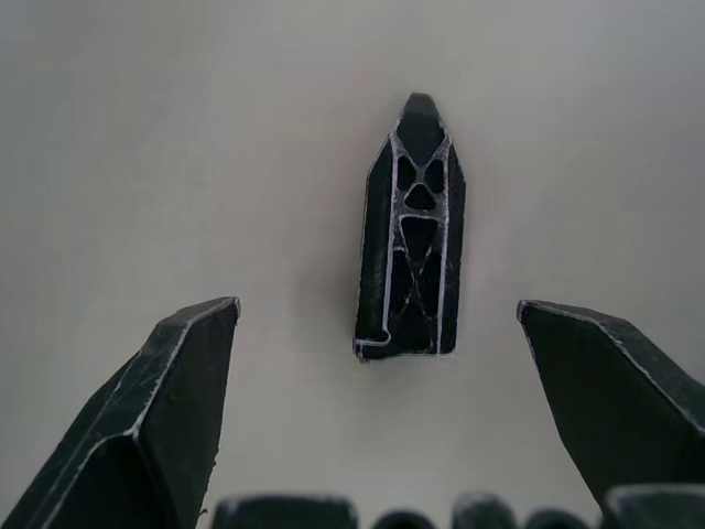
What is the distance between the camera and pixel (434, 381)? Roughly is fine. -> 5 inches.
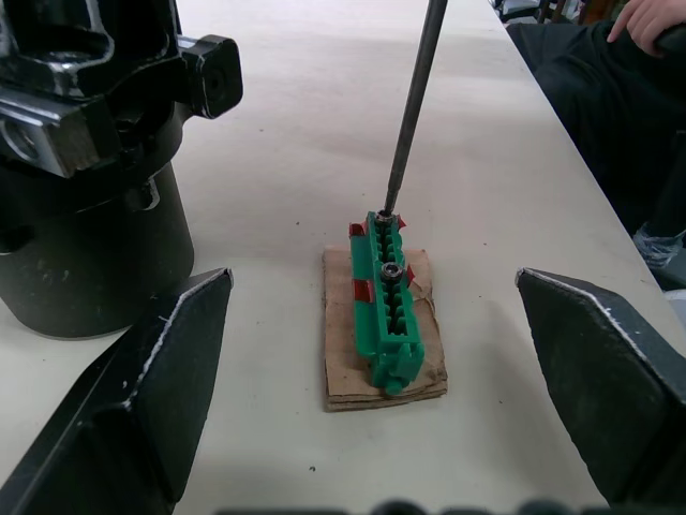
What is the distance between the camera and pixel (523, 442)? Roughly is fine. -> 3 inches.
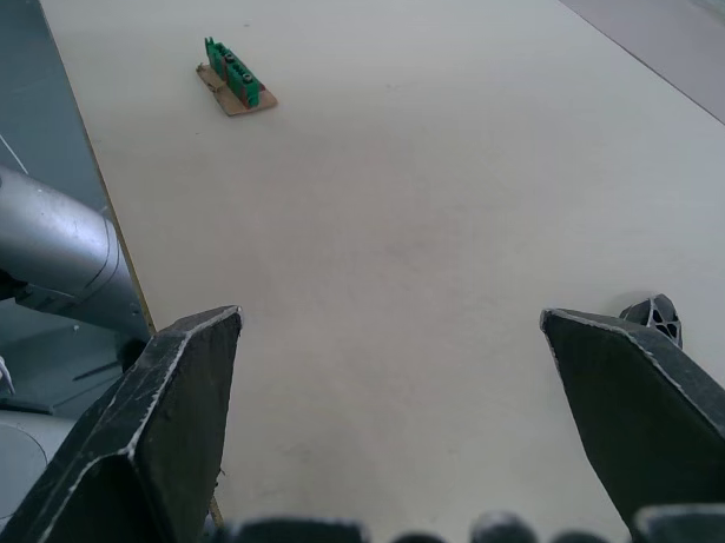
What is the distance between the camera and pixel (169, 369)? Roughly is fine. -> 3 inches.
